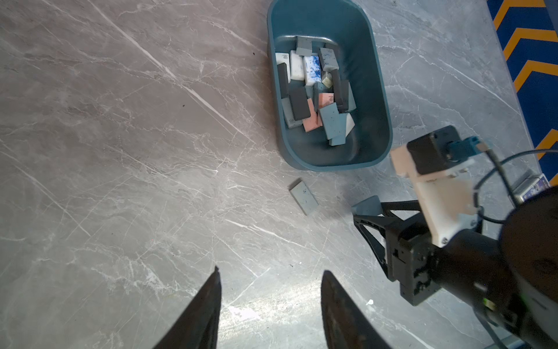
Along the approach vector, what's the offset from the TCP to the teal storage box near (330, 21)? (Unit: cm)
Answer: About 32.9 cm along the axis.
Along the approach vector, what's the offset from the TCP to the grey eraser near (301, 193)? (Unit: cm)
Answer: About 18.7 cm along the axis.
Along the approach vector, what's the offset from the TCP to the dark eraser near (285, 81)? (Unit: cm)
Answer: About 25.8 cm along the axis.
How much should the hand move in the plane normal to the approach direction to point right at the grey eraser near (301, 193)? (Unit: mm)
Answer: In the tool frame, pointing the fingers straight at the grey eraser near (301, 193) calls for a shift of 43 mm to the right and 73 mm down.
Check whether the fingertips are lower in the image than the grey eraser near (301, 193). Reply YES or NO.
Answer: YES.
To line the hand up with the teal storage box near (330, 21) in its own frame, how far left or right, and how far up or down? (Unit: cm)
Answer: The gripper should go 9.5 cm to the right and 15.0 cm up.
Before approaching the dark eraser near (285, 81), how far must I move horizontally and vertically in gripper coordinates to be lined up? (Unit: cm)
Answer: The in-plane displacement from the gripper axis to the dark eraser near (285, 81) amounts to 2.0 cm to the right and 6.8 cm up.
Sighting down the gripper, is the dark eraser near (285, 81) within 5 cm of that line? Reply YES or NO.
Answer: NO
